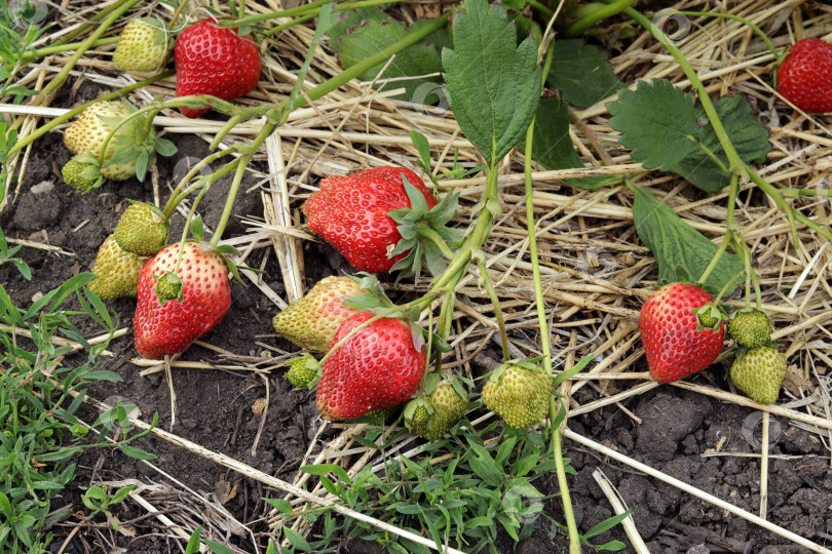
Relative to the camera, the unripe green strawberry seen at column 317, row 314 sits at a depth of 278mm.
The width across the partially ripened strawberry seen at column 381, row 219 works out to 31mm.
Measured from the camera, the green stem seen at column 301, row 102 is 298mm away.
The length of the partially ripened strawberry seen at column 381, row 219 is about 45mm.
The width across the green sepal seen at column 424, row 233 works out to 24mm.
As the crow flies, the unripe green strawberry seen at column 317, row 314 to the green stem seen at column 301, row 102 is 67mm.
